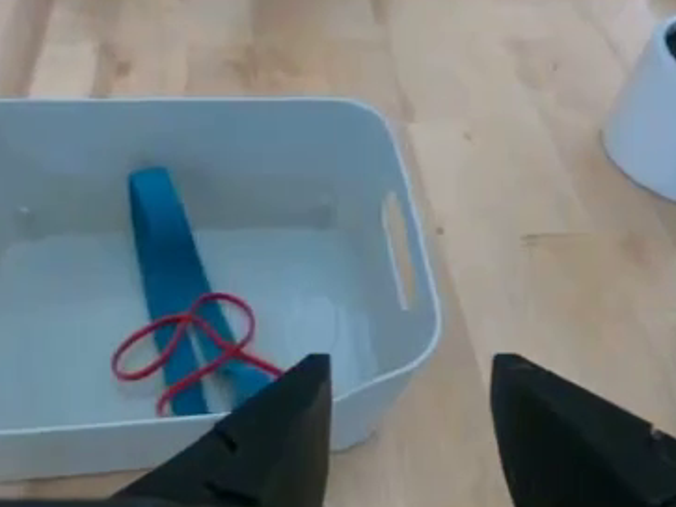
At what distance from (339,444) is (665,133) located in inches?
10.35

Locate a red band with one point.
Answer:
[189,319]

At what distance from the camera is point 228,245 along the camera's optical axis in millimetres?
309

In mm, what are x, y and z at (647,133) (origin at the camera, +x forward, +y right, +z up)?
(357, 185, 72)

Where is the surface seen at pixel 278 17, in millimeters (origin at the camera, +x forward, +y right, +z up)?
(449, -44, 173)

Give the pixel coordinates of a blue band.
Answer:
(172, 278)

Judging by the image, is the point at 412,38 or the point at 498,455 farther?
the point at 412,38

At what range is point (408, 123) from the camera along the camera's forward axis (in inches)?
15.27

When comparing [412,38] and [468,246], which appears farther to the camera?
[412,38]

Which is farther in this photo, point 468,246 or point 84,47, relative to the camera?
point 84,47

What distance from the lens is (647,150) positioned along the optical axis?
1.183 feet

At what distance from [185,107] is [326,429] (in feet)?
0.656

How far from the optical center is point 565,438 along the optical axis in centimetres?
7.5

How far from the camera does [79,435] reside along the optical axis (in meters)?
0.195

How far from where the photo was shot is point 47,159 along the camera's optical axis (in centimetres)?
26.9

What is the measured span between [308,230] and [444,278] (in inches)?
2.97

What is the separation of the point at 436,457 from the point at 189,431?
0.109m

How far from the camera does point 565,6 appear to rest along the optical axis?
0.496m

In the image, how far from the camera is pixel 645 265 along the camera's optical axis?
0.332m
